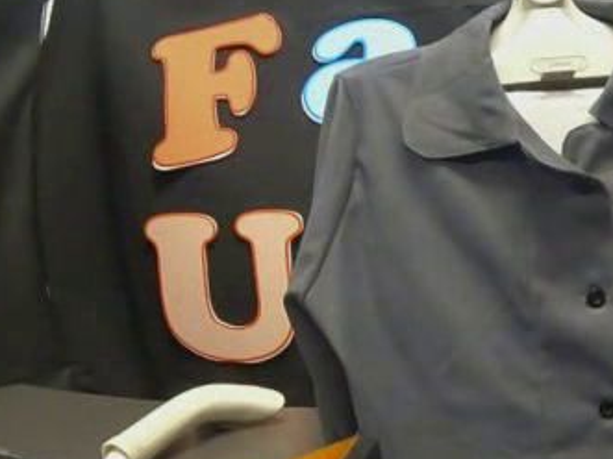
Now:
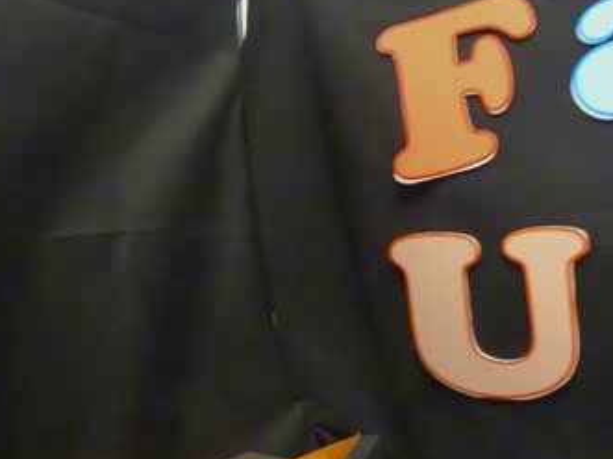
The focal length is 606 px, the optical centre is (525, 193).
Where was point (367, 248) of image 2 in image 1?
[127, 222]
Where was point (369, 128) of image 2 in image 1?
[137, 121]
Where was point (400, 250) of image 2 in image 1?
[153, 227]
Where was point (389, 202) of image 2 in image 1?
[147, 184]
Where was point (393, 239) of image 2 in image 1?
[148, 217]
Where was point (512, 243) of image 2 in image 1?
[242, 223]
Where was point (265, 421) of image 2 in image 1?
[37, 380]
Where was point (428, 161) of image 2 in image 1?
[181, 152]
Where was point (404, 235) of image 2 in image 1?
[157, 214]
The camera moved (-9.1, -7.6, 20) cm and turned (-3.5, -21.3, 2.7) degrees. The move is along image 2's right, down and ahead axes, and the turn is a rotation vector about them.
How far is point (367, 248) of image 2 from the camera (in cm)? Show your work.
Match in image 1: (127, 222)
Lens distortion: too large to triangulate
Depth ≈ 102.4 cm
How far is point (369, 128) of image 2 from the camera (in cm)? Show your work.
Match in image 1: (137, 121)
Lens distortion: too large to triangulate
Depth ≈ 102.1 cm
